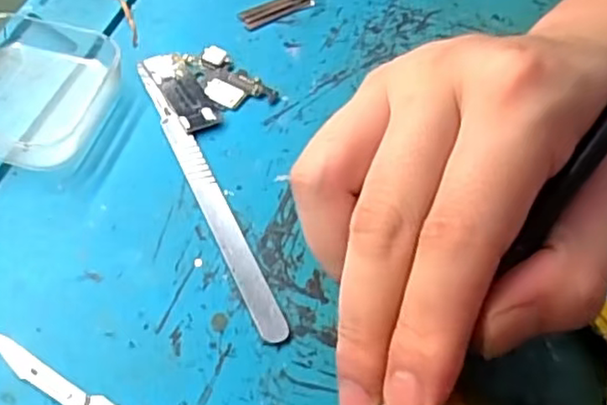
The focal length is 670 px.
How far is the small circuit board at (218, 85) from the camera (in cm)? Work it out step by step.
Edge pixels: (158, 112), (258, 79)
True size ≈ 4.2 cm
Apparent size = √((258 - 158)² + (112 - 79)²) = 105 px
Depth = focal length × true size / apparent size = 670 × 4.2 / 105 = 26.8 cm
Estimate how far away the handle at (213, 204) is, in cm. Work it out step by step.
Edge pixels: (139, 62), (280, 344)
True size ≈ 11.1 cm
Apparent size = √((280 - 139)² + (344 - 62)²) = 315 px
Depth = focal length × true size / apparent size = 670 × 11.1 / 315 = 23.6 cm
